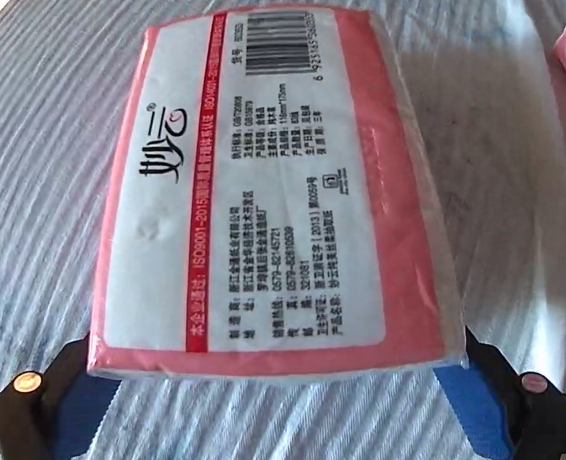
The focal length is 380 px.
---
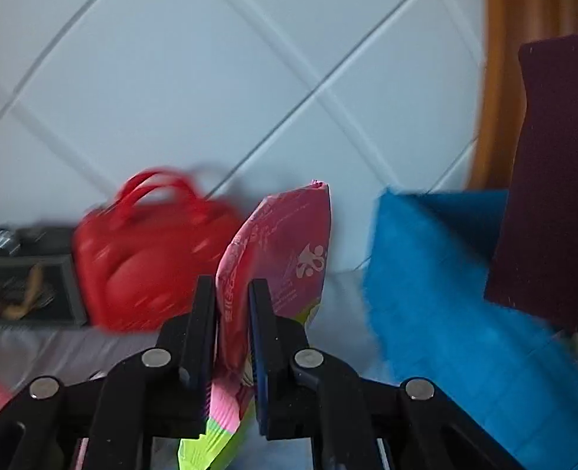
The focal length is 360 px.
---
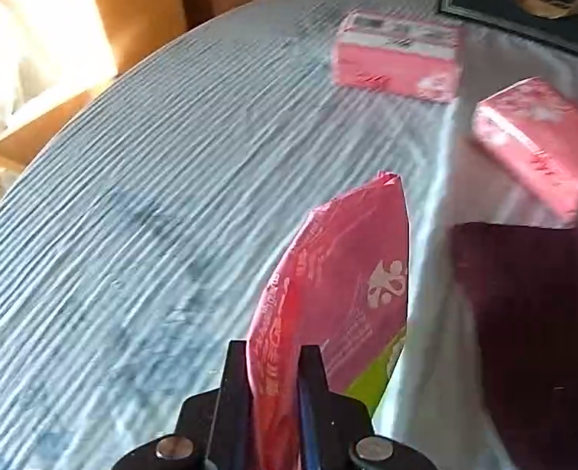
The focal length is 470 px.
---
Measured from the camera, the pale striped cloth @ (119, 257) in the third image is 312 millimetres away.
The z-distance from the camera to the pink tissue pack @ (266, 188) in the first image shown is 88 millimetres.
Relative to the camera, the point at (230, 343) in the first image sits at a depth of 76 millimetres.
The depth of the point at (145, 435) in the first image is 124 millimetres.
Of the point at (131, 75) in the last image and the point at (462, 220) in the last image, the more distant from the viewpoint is the point at (131, 75) in the last image.
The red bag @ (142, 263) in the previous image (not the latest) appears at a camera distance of 545 millimetres.
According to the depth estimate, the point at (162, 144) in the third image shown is 383 millimetres from the camera.
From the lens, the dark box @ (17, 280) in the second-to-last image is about 508 millimetres away.
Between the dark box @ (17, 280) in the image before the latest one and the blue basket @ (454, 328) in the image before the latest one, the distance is 679 millimetres.
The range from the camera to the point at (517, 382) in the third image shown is 236 millimetres.
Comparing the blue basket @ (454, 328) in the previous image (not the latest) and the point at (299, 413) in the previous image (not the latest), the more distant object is the blue basket @ (454, 328) in the previous image (not the latest).
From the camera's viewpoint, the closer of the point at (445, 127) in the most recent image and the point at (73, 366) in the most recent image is the point at (73, 366) in the most recent image.
